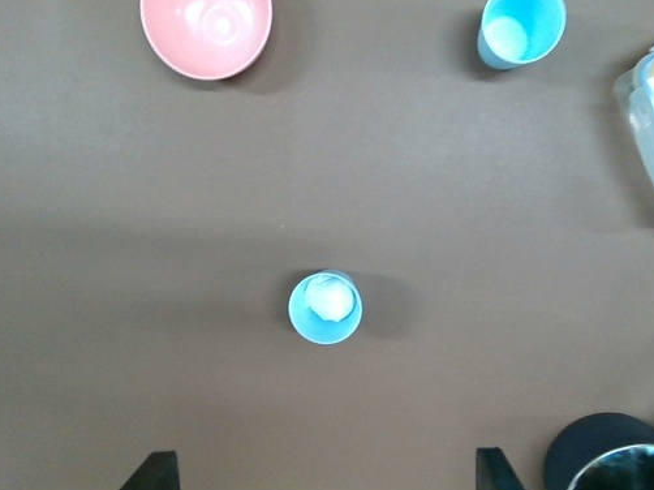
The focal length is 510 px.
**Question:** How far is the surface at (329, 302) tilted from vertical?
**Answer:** 84 degrees.

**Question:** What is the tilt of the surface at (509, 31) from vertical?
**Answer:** 89 degrees.

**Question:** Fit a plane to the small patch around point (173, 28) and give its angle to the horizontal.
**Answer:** 42 degrees.

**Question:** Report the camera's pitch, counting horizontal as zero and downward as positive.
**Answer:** 80 degrees.

